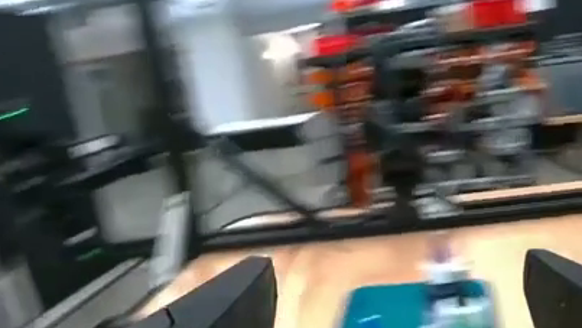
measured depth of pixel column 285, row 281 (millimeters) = 673
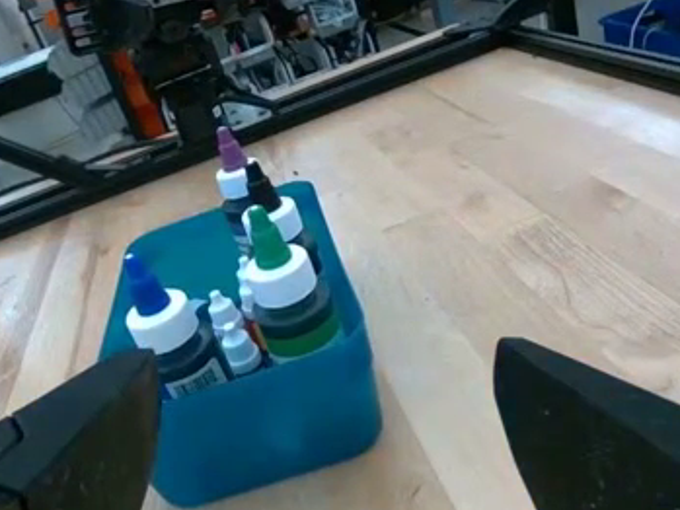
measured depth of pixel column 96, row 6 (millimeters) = 481
